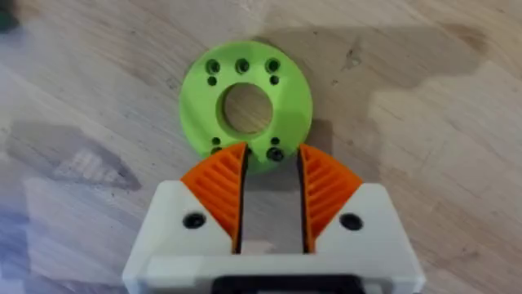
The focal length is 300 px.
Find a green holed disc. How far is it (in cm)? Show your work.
Location: (247, 61)
Opposite edges: (182, 83), (310, 125)
Size in pixels = sqrt((310 - 182)**2 + (125 - 83)**2) = 135 px
Real size ~ 8.7 cm
Distance from the camera = focal length * real size / size in pixels = 300 * 8.7 / 135 = 19.3 cm
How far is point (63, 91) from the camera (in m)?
0.22
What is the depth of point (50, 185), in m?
0.24
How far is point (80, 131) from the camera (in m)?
0.23
